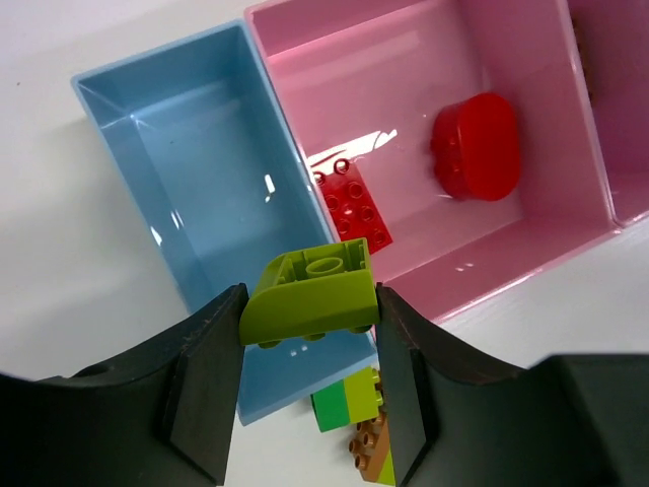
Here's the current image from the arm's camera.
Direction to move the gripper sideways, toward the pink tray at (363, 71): right.
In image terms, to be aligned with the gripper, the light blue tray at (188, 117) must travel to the right.
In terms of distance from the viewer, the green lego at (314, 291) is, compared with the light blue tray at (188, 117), closer.
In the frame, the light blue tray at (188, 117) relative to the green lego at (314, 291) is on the left.
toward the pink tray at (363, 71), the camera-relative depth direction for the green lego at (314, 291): farther
